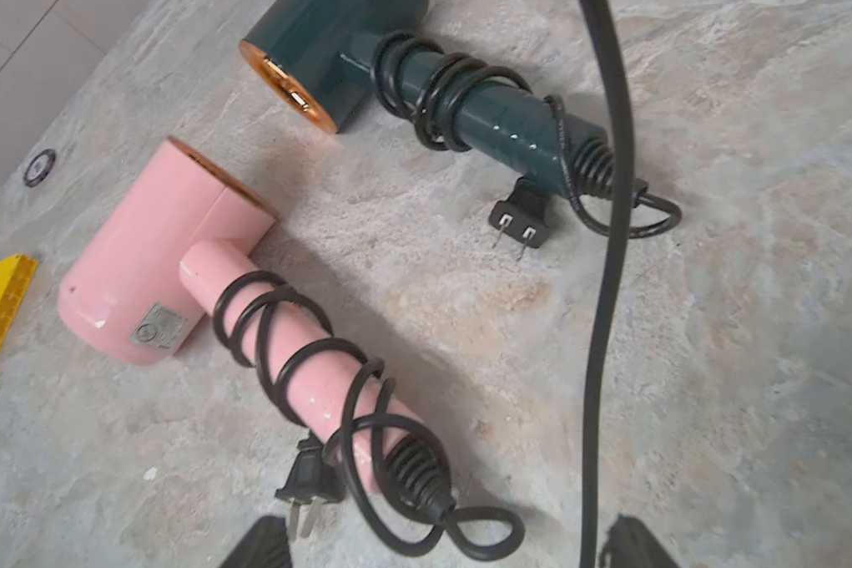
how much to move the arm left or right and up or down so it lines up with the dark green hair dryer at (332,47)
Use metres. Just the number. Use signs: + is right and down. -0.070, -0.025
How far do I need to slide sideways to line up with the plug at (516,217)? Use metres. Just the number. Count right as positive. 0.032
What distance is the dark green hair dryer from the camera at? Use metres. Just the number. 0.334
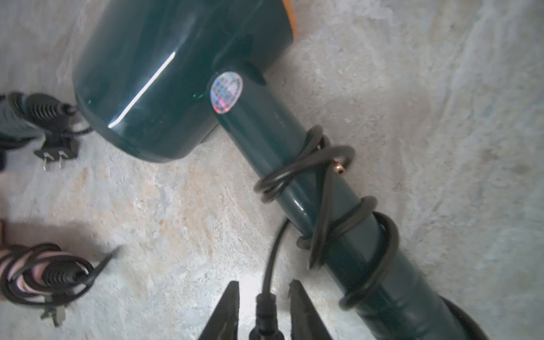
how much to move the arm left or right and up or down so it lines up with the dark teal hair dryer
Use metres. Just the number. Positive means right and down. -0.042, -0.094
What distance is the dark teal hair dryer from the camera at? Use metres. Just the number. 0.089
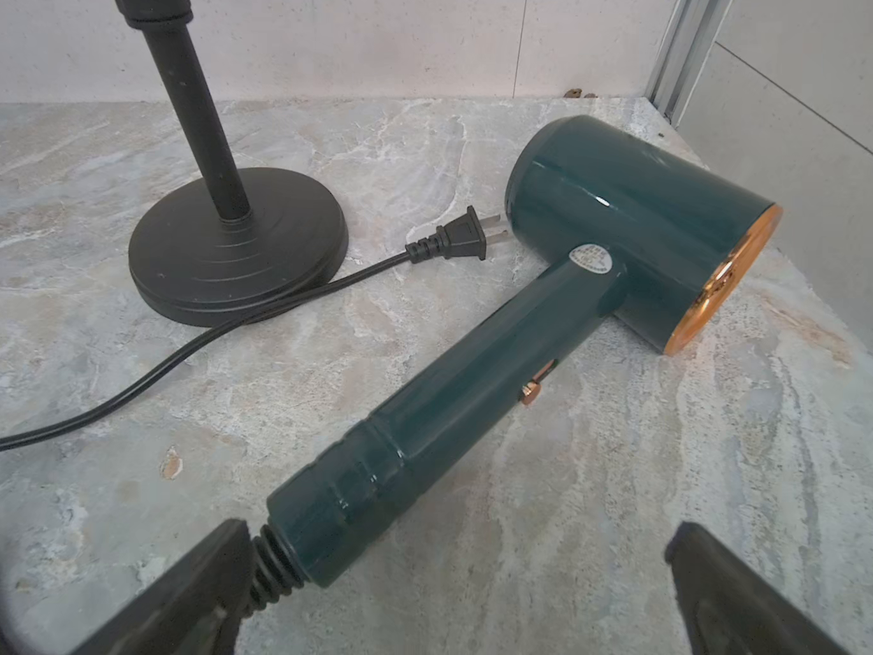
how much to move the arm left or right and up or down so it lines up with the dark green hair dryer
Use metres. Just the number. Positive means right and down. 0.082, -0.026
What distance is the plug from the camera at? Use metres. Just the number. 0.250
